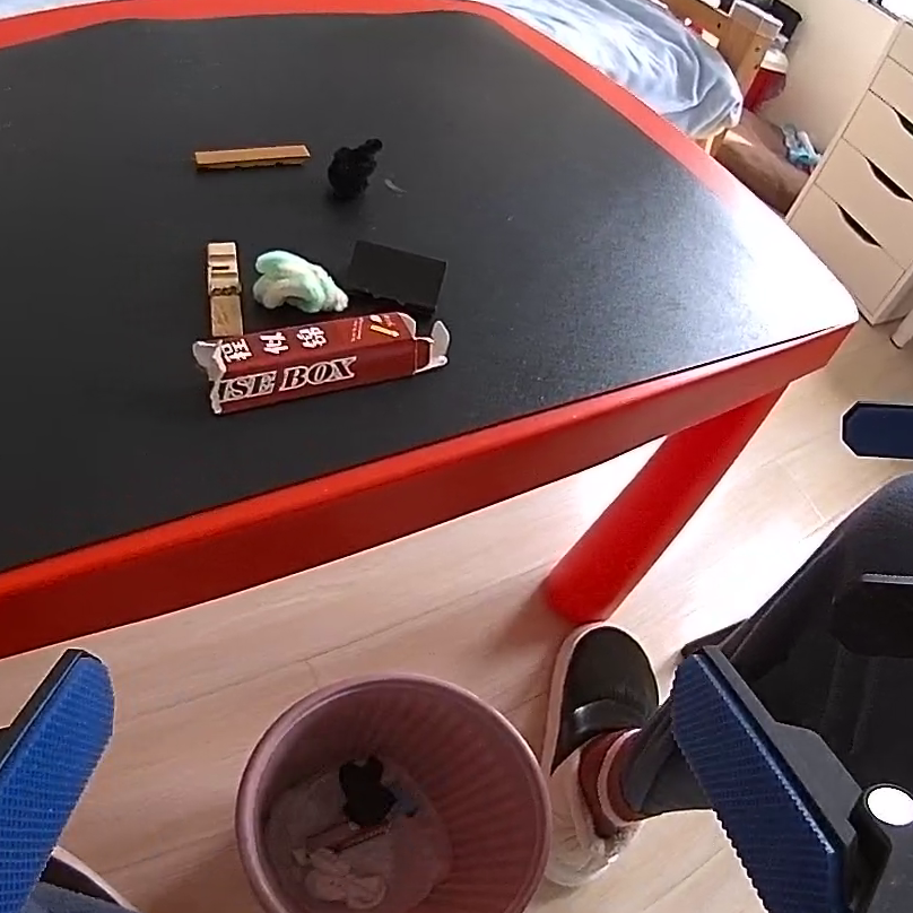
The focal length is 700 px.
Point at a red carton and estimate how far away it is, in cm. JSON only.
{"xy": [324, 355], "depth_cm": 24.3}
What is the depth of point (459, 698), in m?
0.463
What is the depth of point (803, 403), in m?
1.097
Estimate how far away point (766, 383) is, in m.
0.362
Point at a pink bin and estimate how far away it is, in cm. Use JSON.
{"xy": [462, 753], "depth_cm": 50.4}
